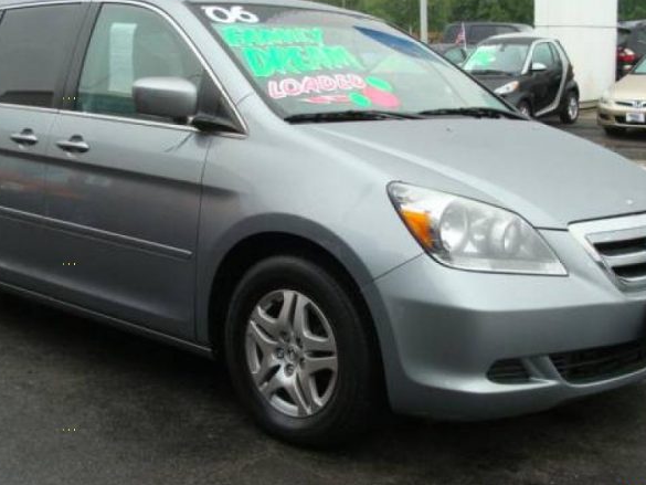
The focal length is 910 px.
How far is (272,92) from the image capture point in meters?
3.60

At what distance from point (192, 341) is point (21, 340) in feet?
4.78

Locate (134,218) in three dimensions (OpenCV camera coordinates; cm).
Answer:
(-79, -10, 374)

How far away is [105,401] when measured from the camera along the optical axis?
12.7 feet

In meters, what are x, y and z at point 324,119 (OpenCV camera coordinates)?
(0.00, -0.49, 3.57)

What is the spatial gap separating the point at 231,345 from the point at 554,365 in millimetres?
1210

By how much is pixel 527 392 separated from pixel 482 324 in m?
0.32

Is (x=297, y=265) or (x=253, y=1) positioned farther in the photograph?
(x=253, y=1)

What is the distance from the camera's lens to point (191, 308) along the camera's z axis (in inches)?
142

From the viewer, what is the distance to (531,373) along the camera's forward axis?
10.00 ft

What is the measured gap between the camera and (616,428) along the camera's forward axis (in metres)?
3.63

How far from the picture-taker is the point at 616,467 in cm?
329

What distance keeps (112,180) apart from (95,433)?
1.05 meters

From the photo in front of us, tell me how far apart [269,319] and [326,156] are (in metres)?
0.64

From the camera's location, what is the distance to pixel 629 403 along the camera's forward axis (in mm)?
3867

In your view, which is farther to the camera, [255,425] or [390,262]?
[255,425]

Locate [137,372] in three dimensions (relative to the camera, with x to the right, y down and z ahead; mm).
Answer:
(-869, 610, 4235)

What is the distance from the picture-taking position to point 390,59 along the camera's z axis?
4277mm

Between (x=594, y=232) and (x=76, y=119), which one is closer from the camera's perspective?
(x=594, y=232)

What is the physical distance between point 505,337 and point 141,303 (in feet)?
5.24

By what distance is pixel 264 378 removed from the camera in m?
3.45
